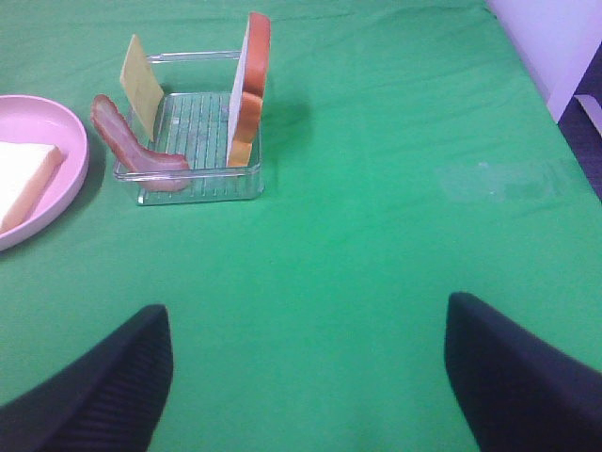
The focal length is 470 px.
- Please report the distance between the fingertips and the reddish-pink bacon strip. Measure in centimetres. Digits only.
= 36.2
